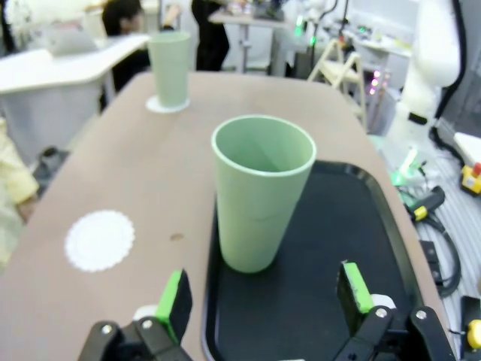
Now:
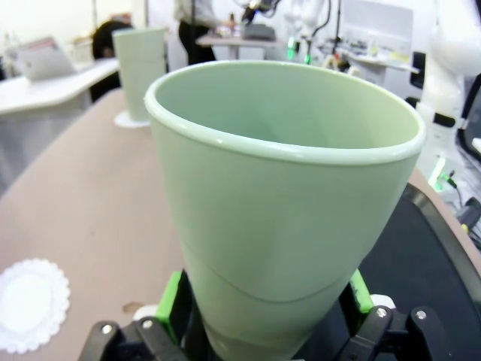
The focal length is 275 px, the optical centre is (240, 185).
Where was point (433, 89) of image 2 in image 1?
[410, 92]
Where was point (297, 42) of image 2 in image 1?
[306, 21]
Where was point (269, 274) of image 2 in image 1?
[252, 205]
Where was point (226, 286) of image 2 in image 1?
[237, 211]
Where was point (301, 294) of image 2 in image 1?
[263, 215]
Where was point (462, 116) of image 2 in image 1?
[435, 116]
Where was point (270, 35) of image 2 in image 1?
[279, 17]
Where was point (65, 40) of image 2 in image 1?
[76, 6]
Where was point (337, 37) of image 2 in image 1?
[344, 19]
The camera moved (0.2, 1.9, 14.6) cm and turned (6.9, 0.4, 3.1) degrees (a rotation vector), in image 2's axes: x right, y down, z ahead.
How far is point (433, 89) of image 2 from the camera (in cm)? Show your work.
Match in image 1: (410, 92)
Lens distortion: too large to triangulate
Estimated depth ≈ 47.2 cm
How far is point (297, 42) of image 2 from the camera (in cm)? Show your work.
Match in image 1: (306, 21)
Lens distortion: too large to triangulate
Estimated depth ≈ 207.5 cm
